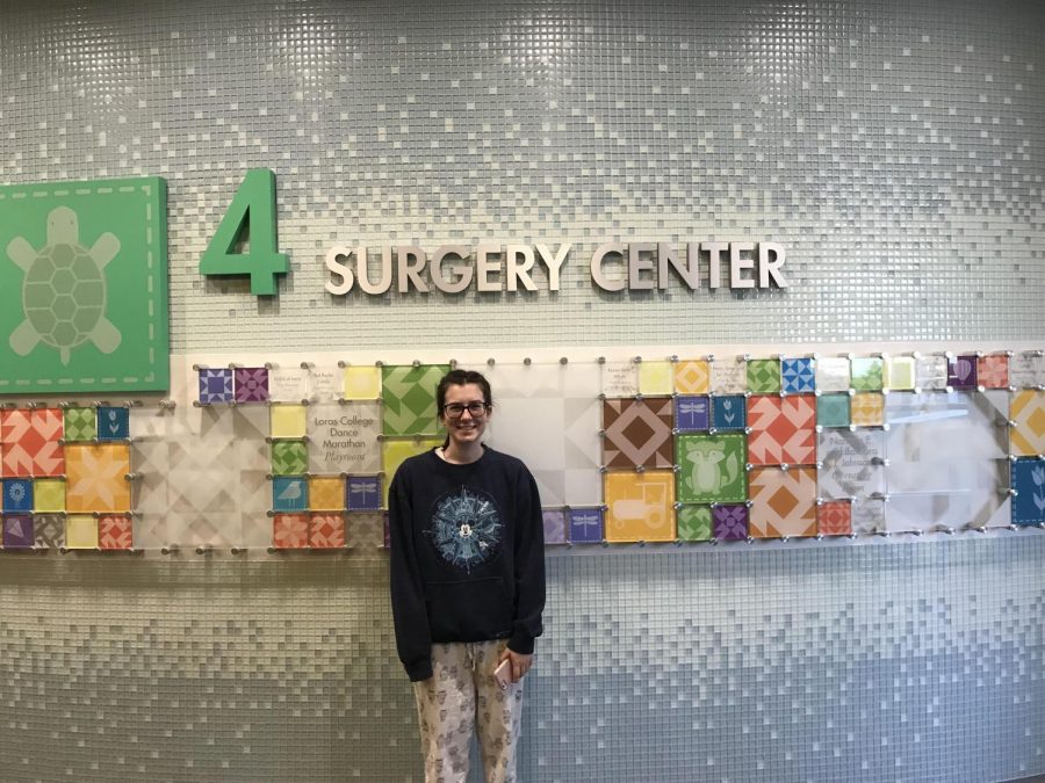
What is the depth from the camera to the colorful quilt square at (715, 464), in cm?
226.4
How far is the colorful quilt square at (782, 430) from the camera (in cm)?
227.5
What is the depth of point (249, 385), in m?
2.266
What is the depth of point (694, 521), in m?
2.266
